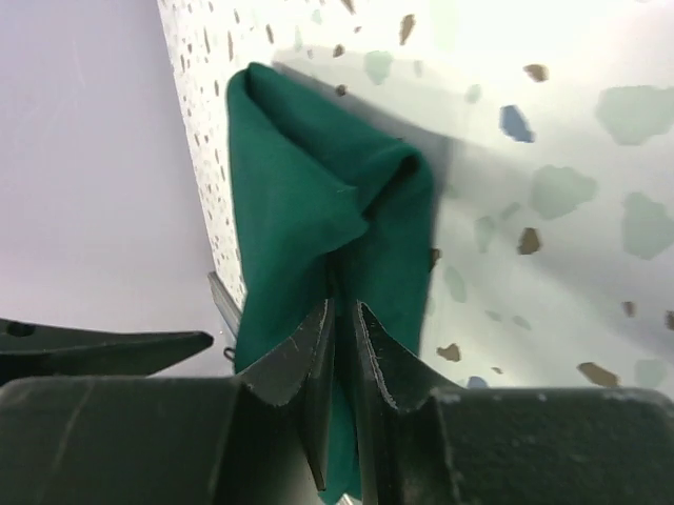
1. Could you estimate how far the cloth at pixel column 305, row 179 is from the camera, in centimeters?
Estimated at 16.0 cm.
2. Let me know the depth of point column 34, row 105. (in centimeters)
I'd estimate 57.0 cm.
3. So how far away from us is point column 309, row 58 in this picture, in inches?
It's about 9.8 in away.
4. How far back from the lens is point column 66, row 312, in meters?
Roughly 0.723 m.
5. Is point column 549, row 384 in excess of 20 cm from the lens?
no
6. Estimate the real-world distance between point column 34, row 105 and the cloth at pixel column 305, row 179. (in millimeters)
About 614 mm apart.
